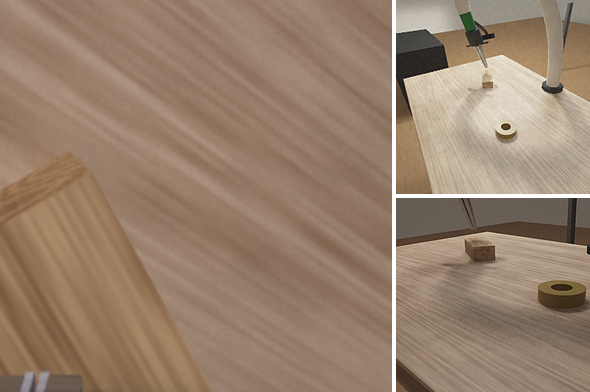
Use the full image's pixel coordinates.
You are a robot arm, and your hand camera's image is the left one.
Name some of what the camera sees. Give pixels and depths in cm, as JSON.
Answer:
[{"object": "block", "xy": [103, 324], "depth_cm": 15.0}]

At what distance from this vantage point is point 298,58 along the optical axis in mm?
188

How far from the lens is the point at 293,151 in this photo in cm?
19.2

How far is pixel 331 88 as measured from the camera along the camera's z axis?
192 millimetres

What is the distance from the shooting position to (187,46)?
179 millimetres

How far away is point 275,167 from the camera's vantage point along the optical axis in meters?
0.19
